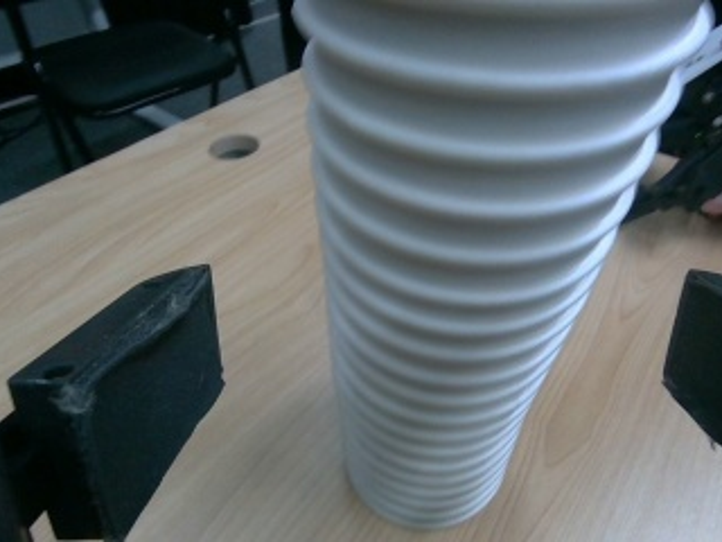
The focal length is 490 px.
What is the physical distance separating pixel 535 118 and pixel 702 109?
0.358 metres

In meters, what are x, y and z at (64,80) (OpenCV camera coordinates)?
(-0.616, -0.397, 1.062)

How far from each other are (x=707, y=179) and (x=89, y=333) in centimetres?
40.2

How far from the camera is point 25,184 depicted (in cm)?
161.4

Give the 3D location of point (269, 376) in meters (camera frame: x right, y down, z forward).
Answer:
(-0.056, 0.065, 0.306)

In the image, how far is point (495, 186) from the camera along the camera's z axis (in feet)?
0.331

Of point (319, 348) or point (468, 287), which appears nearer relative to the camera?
point (468, 287)

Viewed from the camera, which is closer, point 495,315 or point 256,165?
point 495,315

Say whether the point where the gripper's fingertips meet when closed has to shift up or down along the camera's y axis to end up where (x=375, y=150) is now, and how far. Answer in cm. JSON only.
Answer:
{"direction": "up", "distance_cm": 3.4}

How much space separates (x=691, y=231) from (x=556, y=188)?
369 mm

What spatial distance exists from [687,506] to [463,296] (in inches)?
8.38

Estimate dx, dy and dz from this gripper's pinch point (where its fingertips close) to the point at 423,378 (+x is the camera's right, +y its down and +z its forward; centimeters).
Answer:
(0.1, 2.5, 3.8)

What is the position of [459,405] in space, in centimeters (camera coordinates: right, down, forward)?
(3.2, 4.4, 15.7)

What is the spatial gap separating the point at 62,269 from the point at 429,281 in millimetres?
356

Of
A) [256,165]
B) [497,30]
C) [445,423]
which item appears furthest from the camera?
[256,165]

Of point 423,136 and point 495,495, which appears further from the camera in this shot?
point 495,495

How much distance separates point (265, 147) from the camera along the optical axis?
0.502 m

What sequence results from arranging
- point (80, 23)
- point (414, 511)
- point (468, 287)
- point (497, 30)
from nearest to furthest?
point (497, 30) → point (468, 287) → point (414, 511) → point (80, 23)

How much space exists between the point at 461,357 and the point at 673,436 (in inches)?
8.03

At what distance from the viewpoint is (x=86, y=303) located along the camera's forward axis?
1.172 feet

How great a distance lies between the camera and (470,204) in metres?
0.104

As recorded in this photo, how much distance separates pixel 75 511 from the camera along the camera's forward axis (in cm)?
6.6

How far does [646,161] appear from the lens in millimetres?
110

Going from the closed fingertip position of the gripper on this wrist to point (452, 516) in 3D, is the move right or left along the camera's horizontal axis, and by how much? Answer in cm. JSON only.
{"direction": "right", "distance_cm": 2.5}

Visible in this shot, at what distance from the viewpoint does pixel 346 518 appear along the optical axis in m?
0.243

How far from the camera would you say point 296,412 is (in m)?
0.288

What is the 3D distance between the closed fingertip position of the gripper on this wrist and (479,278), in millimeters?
13
